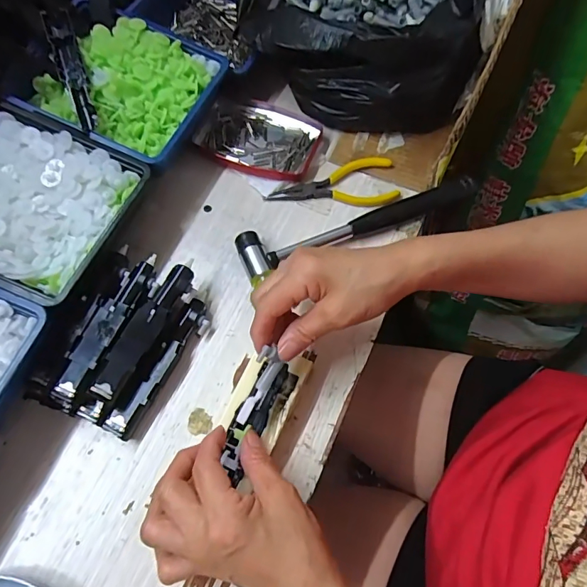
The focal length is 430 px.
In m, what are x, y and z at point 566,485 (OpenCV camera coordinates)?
(0.152, 0.107, 0.240)

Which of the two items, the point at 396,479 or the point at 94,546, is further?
the point at 396,479

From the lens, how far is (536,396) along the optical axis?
381mm

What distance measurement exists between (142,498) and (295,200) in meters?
0.285

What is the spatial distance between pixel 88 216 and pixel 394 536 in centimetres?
40.6

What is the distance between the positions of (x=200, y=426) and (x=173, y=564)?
0.095m

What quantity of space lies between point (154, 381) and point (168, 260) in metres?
0.118

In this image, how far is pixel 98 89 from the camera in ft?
1.268

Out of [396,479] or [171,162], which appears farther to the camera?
[396,479]

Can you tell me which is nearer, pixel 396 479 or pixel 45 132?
pixel 45 132

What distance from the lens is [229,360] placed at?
1.171 feet

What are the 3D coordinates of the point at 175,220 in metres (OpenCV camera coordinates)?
(-0.114, -0.070, 0.417)

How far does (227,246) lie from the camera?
404 millimetres

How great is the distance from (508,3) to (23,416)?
1.779 feet

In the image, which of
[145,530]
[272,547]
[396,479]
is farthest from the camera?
[396,479]

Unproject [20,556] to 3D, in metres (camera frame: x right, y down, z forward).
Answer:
(-0.191, 0.185, 0.302)

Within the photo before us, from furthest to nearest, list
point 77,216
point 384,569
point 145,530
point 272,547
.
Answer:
point 384,569, point 77,216, point 145,530, point 272,547

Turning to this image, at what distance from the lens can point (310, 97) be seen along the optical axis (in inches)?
17.40

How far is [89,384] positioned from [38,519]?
105mm

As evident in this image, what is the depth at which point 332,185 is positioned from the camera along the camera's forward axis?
0.423m

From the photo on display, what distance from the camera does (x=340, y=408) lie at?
34.0 cm

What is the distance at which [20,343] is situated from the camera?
1.014 feet

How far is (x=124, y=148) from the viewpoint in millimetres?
375
